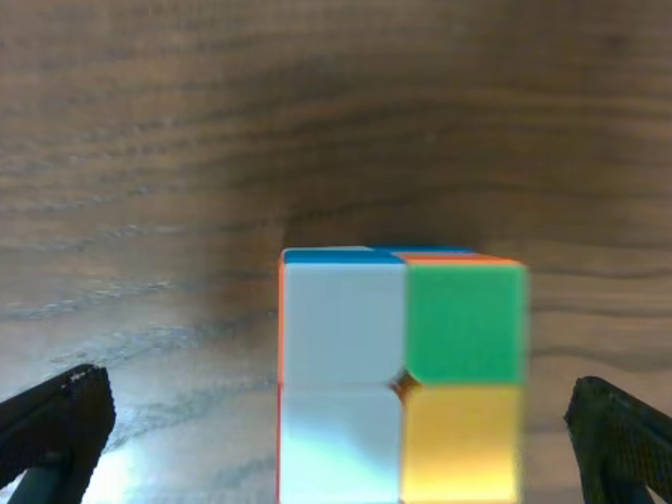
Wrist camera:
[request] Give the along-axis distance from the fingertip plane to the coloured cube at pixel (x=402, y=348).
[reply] 0.6 centimetres.
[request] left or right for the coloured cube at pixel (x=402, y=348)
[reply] Right.
